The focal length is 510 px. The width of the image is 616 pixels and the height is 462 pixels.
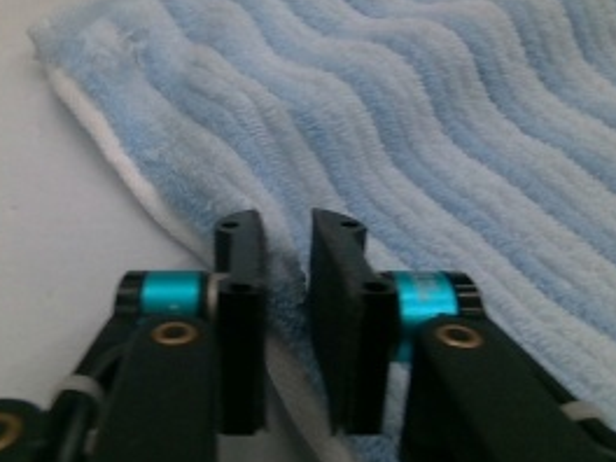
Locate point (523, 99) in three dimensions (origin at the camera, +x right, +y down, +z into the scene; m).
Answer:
(0.062, -0.039, 0.159)

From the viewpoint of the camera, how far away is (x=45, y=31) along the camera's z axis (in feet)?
0.471

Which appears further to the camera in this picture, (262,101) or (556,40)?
(556,40)

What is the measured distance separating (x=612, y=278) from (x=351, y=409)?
0.082m

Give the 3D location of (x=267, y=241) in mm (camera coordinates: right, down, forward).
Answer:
(-8, 2, 100)

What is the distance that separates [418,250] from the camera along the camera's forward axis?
0.122 metres

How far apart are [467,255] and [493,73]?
0.060 metres

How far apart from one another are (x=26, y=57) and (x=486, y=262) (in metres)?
0.142

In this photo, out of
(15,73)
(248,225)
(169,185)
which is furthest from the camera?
(15,73)

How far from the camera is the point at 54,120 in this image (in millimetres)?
133

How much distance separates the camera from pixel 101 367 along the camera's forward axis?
64 mm

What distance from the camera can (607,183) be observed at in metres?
0.145

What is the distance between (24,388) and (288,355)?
5.4 centimetres

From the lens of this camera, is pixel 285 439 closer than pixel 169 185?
Yes

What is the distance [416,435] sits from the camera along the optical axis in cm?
7.2

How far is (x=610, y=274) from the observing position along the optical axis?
0.129 m

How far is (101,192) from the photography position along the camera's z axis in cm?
12.2

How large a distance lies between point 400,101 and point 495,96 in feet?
0.109

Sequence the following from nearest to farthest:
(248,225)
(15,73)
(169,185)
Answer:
1. (248,225)
2. (169,185)
3. (15,73)

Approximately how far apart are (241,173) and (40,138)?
0.063 m

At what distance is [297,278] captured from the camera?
3.86 inches

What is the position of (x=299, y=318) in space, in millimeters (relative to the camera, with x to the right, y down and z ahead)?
(-2, 16, 94)

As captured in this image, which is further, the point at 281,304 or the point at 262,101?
the point at 262,101
